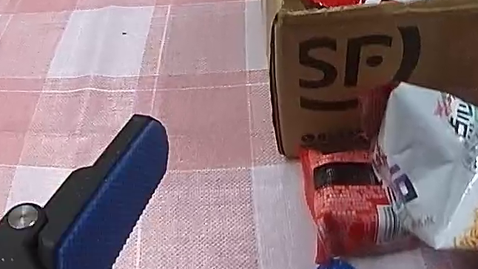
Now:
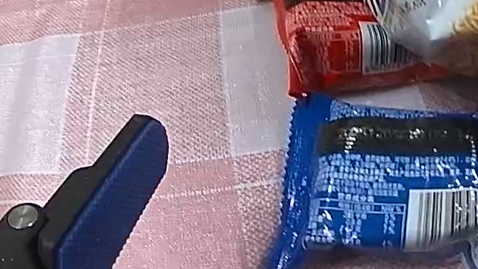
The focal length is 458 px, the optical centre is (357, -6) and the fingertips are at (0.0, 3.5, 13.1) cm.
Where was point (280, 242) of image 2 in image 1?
out of view
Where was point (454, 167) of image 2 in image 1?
out of view
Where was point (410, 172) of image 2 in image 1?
out of view
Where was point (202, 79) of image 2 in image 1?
[237, 231]
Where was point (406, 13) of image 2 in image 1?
[418, 226]
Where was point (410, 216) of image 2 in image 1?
out of view
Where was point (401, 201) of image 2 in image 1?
out of view
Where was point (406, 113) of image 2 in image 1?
out of view
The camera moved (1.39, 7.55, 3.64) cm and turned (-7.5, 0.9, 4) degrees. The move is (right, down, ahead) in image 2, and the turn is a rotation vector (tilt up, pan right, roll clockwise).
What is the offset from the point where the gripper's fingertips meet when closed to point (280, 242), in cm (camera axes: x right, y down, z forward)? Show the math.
Same point in image 1: out of view, so can't triangulate
Depth ≈ 16.7 cm
Right of the camera ≈ -3.1 cm
Down from the camera ≈ 10.2 cm
Offset = (right, down, depth) - fingertips = (-3.1, 10.2, 16.7) - (0.0, 3.5, 13.1) = (-3.1, 6.7, 3.6) cm
Between the fingers? no
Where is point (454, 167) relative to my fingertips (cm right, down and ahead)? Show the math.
Same point in image 1: out of view, so can't triangulate
Depth ≈ 16.8 cm
Right of the camera ≈ 3.8 cm
Down from the camera ≈ 6.8 cm
Offset = (right, down, depth) - fingertips = (3.8, 6.8, 16.8) - (0.0, 3.5, 13.1) = (3.8, 3.3, 3.7) cm
Between the fingers? no
